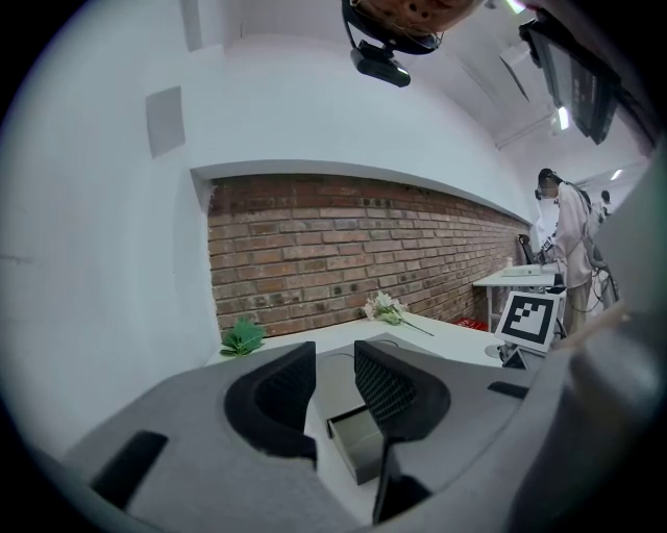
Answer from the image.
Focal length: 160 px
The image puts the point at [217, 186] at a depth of 21.5 inches.
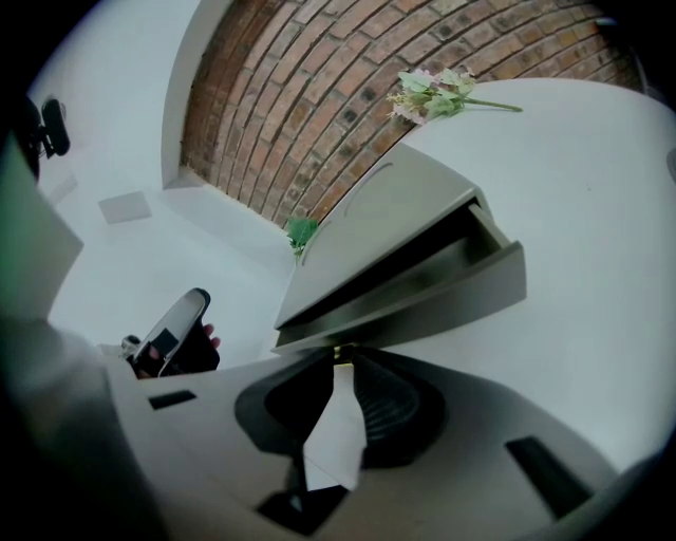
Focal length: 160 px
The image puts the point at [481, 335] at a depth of 2.5 inches.
